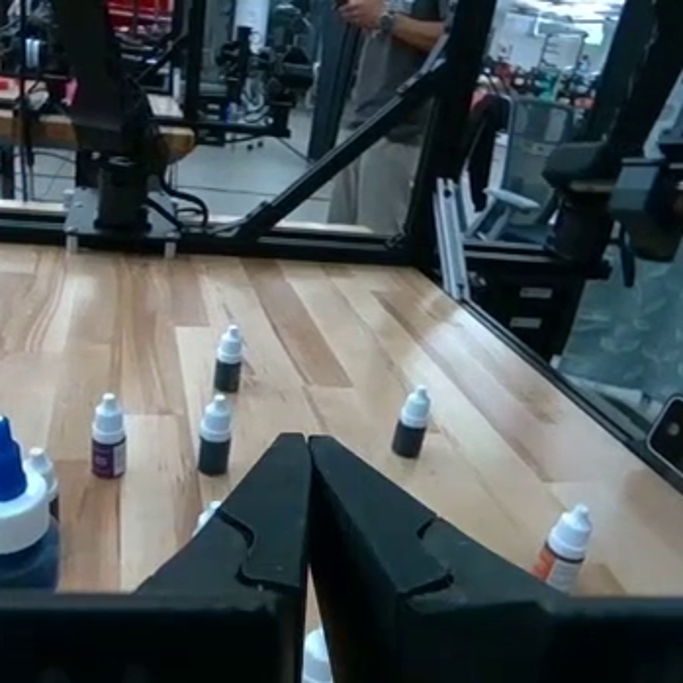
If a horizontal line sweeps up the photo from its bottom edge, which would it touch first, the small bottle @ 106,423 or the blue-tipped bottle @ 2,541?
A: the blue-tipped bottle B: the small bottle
A

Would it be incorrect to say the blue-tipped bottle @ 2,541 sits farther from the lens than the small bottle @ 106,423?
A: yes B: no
A

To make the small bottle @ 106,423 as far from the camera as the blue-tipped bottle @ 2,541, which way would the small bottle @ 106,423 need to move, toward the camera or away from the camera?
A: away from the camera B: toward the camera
B

